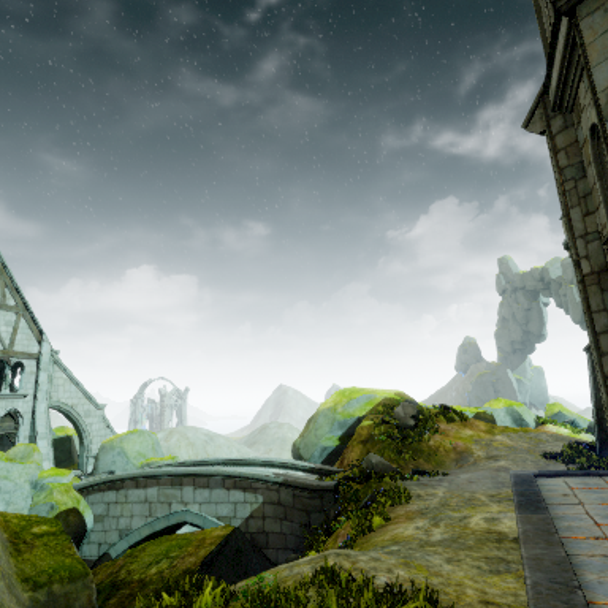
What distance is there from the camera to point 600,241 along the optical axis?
9379mm

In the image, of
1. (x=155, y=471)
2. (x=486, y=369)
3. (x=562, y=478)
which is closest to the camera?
(x=562, y=478)

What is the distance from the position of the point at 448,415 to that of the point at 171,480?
13.0 meters

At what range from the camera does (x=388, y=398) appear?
2695 centimetres

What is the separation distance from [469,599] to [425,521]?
554 cm

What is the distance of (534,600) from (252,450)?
65.7m

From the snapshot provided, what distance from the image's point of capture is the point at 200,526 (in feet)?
66.6

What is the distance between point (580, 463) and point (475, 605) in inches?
577

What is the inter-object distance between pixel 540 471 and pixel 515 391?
205ft

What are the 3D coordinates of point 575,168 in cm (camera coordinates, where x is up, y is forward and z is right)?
(276, 980, 547)

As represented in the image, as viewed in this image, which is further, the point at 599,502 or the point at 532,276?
the point at 532,276

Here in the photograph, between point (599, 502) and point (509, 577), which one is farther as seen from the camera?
point (599, 502)

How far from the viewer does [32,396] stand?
94.1 ft

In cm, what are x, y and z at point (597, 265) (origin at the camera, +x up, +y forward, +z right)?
(79, 946, 556)

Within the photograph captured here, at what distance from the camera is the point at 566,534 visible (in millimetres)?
10578

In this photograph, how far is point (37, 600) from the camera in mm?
7530

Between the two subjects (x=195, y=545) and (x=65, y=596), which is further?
(x=195, y=545)

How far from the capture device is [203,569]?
964 cm

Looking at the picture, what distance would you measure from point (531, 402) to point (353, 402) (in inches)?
2393

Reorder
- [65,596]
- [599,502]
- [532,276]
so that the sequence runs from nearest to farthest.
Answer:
[65,596], [599,502], [532,276]

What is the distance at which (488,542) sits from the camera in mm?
10917

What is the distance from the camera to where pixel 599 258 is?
30.9 feet

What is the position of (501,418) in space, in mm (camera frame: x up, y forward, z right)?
(-6749, 31974, 12117)
